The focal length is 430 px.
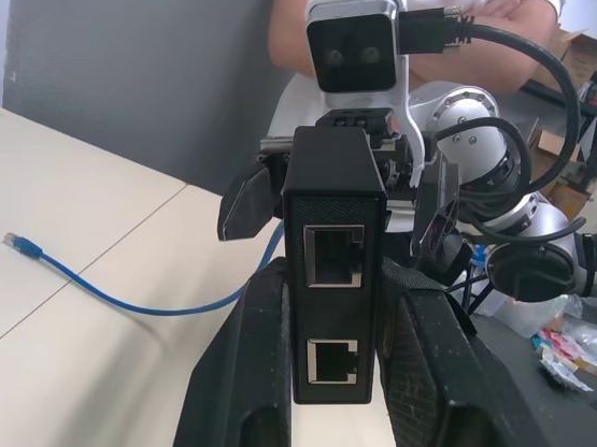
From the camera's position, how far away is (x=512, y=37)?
19.1cm

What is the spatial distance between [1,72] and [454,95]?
760 mm

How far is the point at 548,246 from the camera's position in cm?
33.5

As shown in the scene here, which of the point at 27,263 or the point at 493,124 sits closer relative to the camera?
the point at 493,124

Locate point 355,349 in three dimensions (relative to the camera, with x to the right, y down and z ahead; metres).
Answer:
(0.012, 0.028, 0.092)

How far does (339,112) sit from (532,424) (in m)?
0.18

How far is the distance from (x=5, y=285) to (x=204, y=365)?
1.235 feet

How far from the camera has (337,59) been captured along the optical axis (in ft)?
0.65

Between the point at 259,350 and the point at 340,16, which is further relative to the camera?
the point at 340,16

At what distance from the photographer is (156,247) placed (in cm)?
49.2

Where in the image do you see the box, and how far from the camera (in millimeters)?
[333,247], 84 millimeters

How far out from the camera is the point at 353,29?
184 millimetres

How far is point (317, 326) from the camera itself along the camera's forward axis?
89mm

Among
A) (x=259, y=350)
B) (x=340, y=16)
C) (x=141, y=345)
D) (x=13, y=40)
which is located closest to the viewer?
(x=259, y=350)

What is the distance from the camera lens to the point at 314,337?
0.09m

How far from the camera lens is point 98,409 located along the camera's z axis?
0.29 metres

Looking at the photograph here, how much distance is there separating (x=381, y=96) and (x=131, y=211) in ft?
1.40

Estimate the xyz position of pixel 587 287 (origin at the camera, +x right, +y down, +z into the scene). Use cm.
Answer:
(24.1, 5.3, 34.9)
